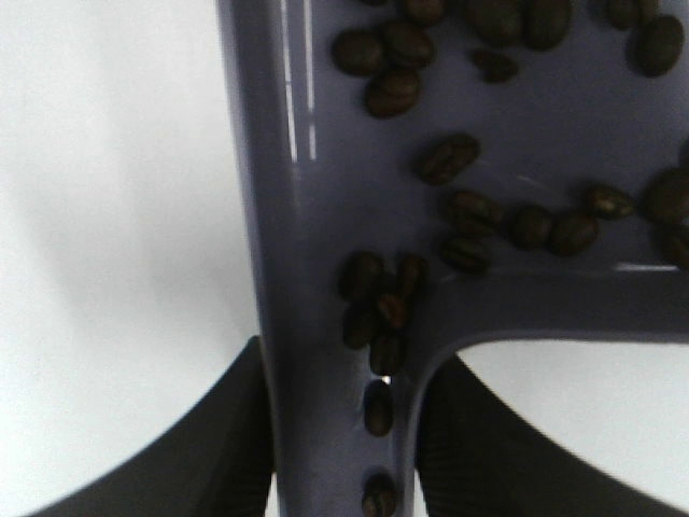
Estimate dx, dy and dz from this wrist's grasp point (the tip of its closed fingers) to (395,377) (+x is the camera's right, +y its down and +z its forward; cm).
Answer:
(1.2, 0.1, 0.1)

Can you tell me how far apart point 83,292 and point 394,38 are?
91mm

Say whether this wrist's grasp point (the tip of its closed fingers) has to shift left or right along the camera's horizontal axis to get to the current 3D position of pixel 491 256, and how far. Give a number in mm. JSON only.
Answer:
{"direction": "right", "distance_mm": 32}

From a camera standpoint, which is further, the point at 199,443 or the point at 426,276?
the point at 426,276

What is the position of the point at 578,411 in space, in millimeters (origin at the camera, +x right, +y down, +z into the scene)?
(57, 42, 128)

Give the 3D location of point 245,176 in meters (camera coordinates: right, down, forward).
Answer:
(-0.020, -0.012, 0.109)

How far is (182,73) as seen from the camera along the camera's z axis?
0.101 metres

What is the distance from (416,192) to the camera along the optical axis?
0.357 ft

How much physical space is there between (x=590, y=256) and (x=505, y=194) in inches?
0.91

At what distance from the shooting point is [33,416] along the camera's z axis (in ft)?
0.486

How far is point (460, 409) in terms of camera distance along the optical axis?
86 mm

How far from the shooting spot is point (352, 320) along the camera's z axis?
0.117 metres

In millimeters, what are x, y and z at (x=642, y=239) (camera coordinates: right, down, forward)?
(61, 1, 110)

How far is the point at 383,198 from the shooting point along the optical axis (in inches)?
4.32

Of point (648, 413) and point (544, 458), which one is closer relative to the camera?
point (544, 458)

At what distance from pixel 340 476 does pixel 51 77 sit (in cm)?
11.0

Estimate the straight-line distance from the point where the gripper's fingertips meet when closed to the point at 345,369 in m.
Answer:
0.003

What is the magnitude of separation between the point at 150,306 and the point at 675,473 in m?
0.137

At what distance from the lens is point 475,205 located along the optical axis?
0.350 feet

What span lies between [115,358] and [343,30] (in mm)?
97

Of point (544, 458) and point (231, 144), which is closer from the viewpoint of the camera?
point (544, 458)

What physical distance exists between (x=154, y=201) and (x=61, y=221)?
23 millimetres

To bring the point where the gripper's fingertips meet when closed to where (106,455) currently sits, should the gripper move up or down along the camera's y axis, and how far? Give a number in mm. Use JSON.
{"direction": "down", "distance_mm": 31}

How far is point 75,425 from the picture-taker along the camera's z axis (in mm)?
148

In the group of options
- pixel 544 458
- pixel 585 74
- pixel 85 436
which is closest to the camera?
pixel 544 458

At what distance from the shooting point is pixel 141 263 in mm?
121

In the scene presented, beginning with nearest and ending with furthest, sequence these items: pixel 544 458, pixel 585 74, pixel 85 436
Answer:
1. pixel 544 458
2. pixel 585 74
3. pixel 85 436
